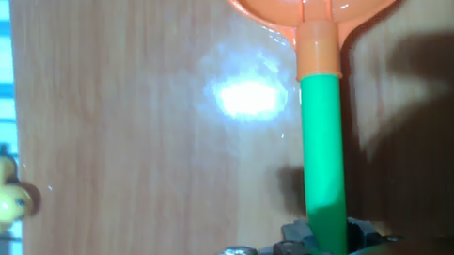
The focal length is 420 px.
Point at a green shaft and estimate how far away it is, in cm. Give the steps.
Position in the image: (320, 91)
Endpoints: (304, 168), (343, 166)
Size in pixels = √((343 - 304)² + (168 - 166)²) = 39 px
True size ≈ 1.6 cm
Depth = focal length · true size / size in pixels = 420 · 1.6 / 39 = 17.2 cm
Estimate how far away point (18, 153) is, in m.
0.317
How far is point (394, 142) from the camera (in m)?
0.275
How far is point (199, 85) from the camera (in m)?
0.289
